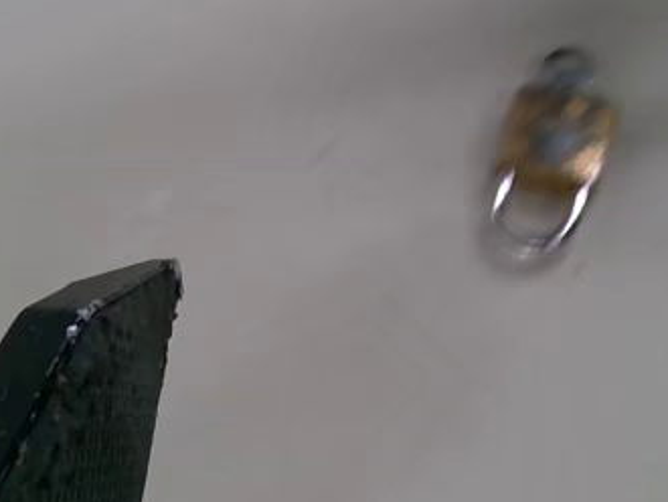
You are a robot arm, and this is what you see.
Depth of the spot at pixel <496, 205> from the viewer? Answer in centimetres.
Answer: Depth: 17.2 cm.
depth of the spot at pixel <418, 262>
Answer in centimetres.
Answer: The spot at pixel <418, 262> sits about 16.8 cm away.
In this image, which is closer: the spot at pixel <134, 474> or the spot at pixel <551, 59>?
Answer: I'd say the spot at pixel <134, 474>.
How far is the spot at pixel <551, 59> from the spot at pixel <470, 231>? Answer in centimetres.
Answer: 5.1 cm or so.
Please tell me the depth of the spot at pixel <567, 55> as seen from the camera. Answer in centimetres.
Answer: It's 18.9 cm away.
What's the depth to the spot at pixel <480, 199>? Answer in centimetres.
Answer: 17.4 cm from the camera.
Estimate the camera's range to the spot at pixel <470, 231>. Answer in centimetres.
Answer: Estimated at 17.0 cm.
